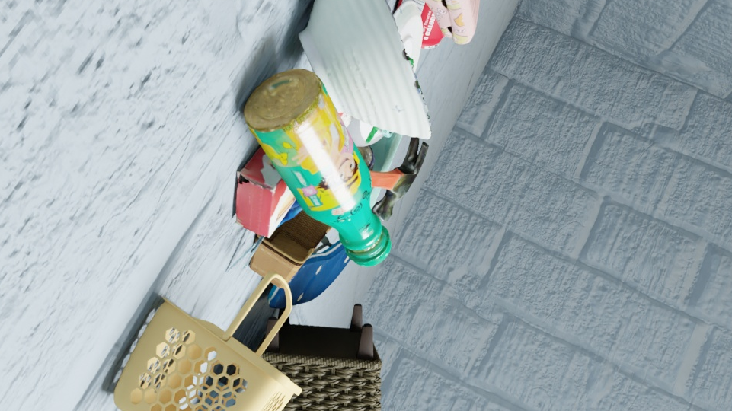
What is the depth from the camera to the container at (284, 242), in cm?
82.8
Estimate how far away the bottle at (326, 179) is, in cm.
60.8
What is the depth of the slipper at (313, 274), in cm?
103.8
